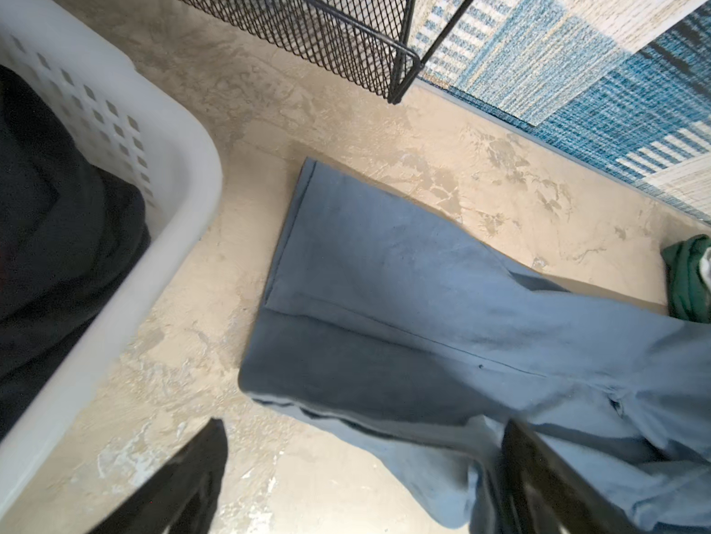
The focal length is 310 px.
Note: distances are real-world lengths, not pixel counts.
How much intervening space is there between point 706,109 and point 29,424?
587 mm

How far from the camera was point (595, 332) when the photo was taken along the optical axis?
347 millimetres

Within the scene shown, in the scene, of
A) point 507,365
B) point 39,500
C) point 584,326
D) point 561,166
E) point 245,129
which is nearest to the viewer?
point 39,500

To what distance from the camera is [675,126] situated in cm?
34.8

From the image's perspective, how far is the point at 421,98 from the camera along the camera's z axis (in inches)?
12.66

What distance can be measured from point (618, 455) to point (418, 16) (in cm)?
48.0

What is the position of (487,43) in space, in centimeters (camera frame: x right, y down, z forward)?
(13.5, -21.3, 29.9)

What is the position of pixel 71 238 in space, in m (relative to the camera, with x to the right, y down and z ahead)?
(-0.125, -0.012, 0.139)

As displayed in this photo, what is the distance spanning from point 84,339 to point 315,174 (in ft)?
0.600

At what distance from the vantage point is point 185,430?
0.700 ft

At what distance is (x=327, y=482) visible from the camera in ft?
0.777

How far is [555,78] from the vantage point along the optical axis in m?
0.320

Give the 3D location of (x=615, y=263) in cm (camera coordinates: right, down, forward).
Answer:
(34.0, -0.5, 38.4)

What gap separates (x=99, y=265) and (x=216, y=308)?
84 mm

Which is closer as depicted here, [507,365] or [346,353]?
[346,353]

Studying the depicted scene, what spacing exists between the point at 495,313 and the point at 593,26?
0.267m

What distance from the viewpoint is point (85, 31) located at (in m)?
0.133

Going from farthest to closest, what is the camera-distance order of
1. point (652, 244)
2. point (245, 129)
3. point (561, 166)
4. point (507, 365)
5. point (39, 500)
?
point (652, 244) → point (561, 166) → point (507, 365) → point (245, 129) → point (39, 500)

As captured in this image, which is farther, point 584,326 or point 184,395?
point 584,326

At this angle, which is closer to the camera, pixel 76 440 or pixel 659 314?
pixel 76 440

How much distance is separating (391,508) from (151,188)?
0.276m

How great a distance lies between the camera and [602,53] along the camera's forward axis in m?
0.288

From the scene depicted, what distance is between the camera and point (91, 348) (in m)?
0.117
